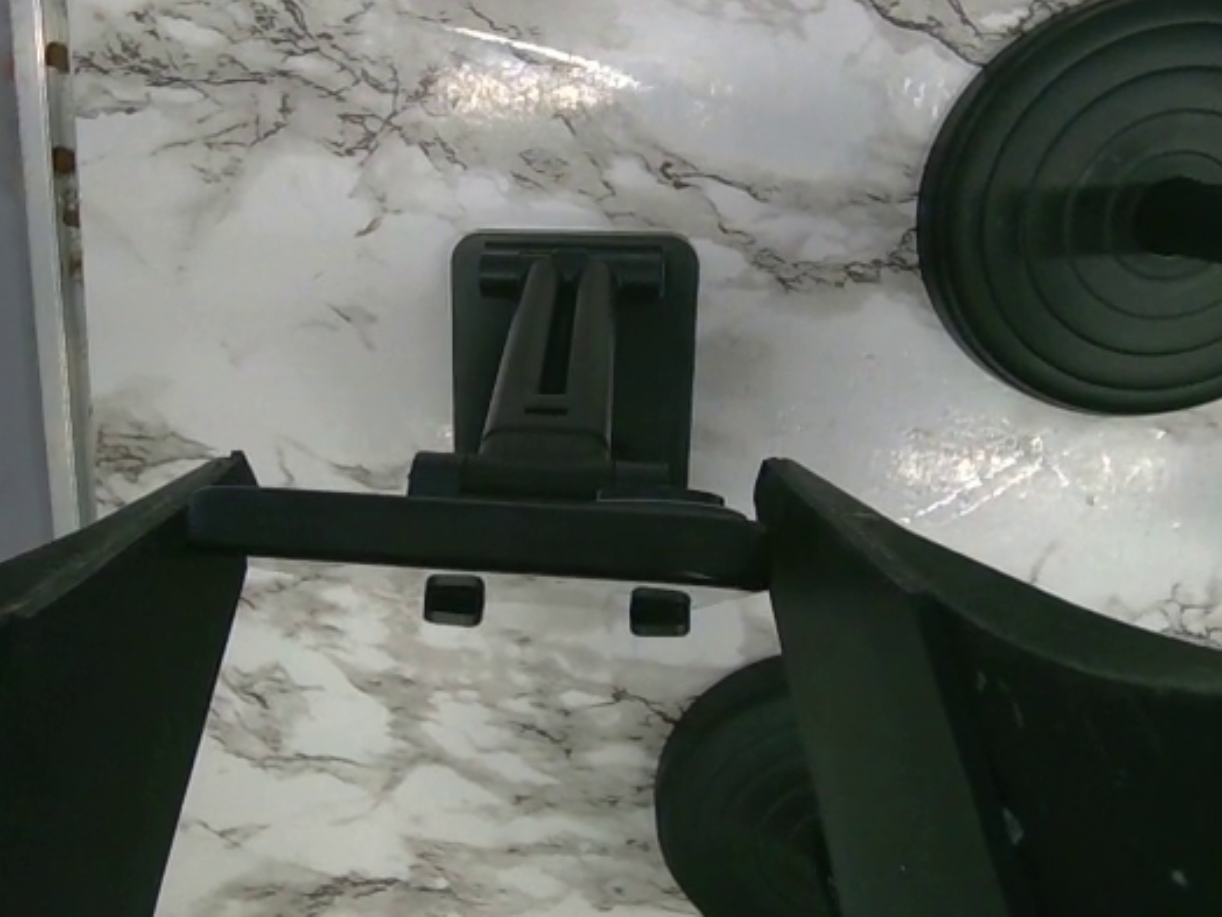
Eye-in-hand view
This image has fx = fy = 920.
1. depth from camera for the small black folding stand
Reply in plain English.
20.3 centimeters from the camera.
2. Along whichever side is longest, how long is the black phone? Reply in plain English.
It measures roughly 6.9 centimeters.
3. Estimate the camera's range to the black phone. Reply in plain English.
That's 10.2 centimeters.
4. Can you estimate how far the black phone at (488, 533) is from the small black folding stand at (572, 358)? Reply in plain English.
roughly 10.4 centimeters
